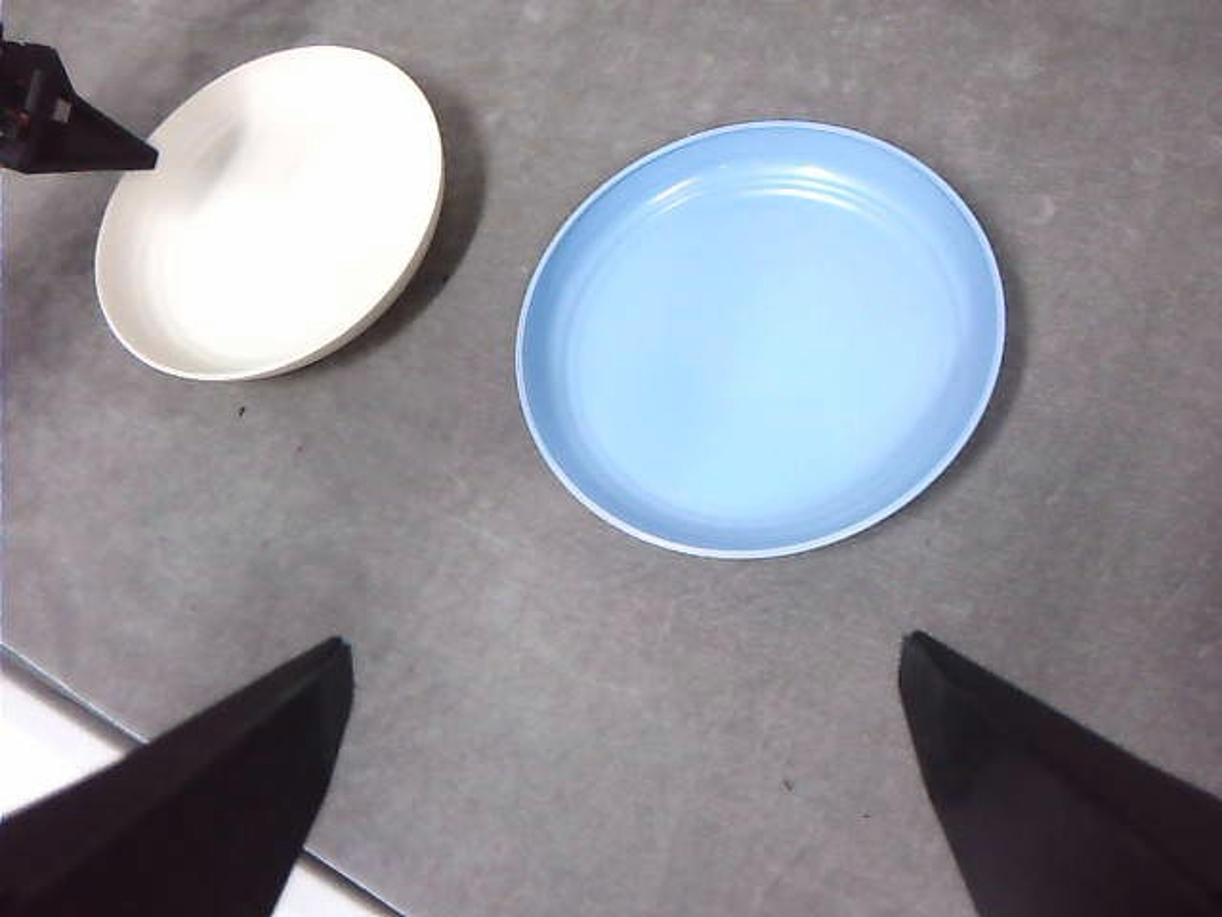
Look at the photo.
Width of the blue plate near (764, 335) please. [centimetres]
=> 19.9cm
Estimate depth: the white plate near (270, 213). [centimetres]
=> Close to 47.2cm.
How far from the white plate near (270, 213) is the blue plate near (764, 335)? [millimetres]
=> Roughly 284mm in a straight line.
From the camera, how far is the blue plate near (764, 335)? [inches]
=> The blue plate near (764, 335) sits about 14.8in away.
